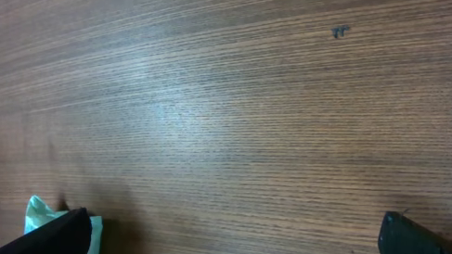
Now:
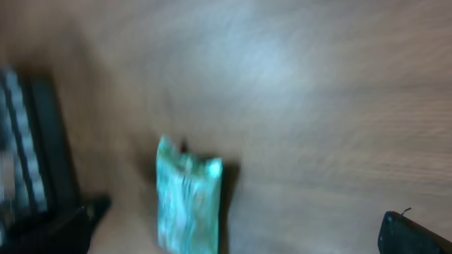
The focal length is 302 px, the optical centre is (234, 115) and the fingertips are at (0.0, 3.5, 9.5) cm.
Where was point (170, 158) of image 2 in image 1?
[42, 216]
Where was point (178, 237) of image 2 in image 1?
out of view
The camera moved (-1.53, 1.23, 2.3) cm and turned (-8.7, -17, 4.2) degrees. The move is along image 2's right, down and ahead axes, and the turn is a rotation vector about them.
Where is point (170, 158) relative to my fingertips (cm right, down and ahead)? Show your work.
Match in image 1: (42, 216)
Lens distortion: small
With the camera's turn undone = (42, 216) rotated by (8.7, 17, -4.2) degrees = (160, 167)
Shift in x = 160 − 170 = -10 px
Pixels from centre = 160 − 234 = -74 px
Depth = (focal length × move right − pixels from centre × move ahead) / shift = (302 × (-1.53) − (-74) × 2.3) / (-10) = (-462.06 − (-170.2)) / (-10) = -291.86 / (-10) = 29.2 cm
Right of the camera = (x − centre x) × depth / focal length = (170 − 234) × 29.2 / 302 = -6.2 cm
Down from the camera = (y − centre y) × depth / focal length = (158 − 115) × 29.2 / 302 = 4.2 cm
From the fingertips = (right, down, depth) − fingertips = (-6.2, 4.2, 29.2) − (0.0, 3.5, 9.5) = (-6.2, 0.7, 19.7) cm
Between the fingers? no
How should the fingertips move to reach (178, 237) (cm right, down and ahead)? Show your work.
Match in image 1: out of view, so can't triangulate
Depth by eye ≈ 29.4 cm
Right of the camera = (x − centre x) × depth / focal length = (178 − 234) × 29.4 / 302 = -5.5 cm
Down from the camera = (y − centre y) × depth / focal length = (237 − 115) × 29.4 / 302 = 11.9 cm
From the fingertips = (right, down, depth) − fingertips = (-5.5, 11.9, 29.4) − (0.0, 3.5, 9.5) = (-5.5, 8.4, 19.9) cm
Between the fingers? no
